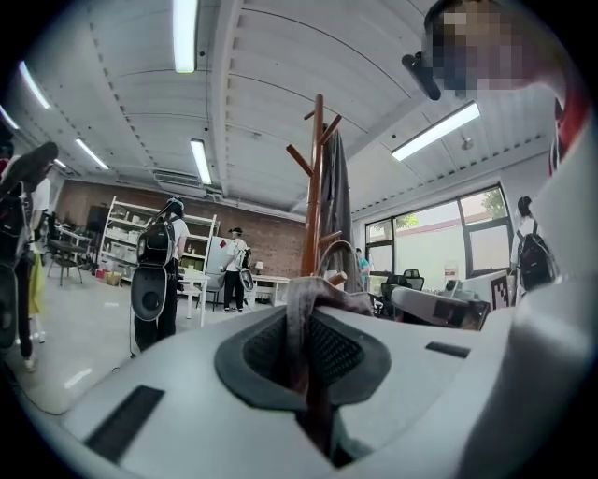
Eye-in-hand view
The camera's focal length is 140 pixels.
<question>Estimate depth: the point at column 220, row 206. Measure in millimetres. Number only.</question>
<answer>3522</answer>
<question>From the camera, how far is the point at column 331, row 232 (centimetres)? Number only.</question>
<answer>35.3</answer>
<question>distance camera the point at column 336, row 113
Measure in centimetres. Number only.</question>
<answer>137.0</answer>
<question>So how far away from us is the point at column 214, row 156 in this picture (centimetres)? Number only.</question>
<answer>222.2</answer>
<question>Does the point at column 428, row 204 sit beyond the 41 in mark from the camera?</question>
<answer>yes</answer>
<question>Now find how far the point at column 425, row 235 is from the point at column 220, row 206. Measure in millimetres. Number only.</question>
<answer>5248</answer>
